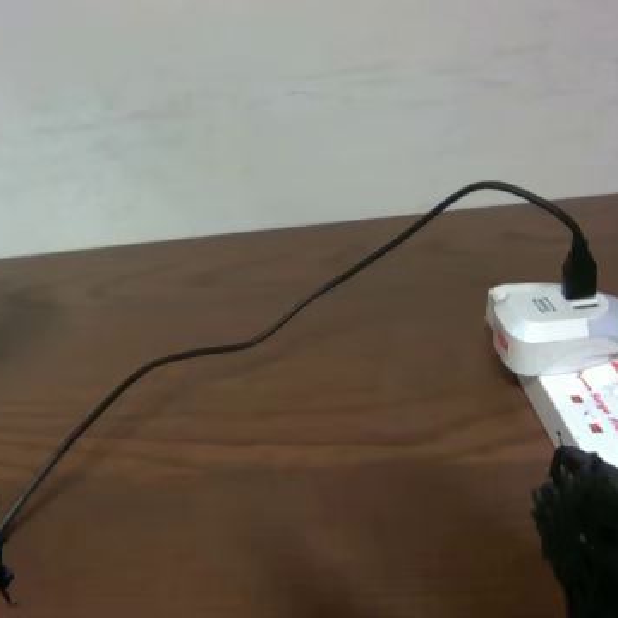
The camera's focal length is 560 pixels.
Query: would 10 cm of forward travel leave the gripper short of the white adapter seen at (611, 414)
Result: Yes
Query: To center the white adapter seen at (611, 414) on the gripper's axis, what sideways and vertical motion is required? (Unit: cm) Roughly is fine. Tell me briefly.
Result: Move the gripper 19 cm right and 10 cm down.
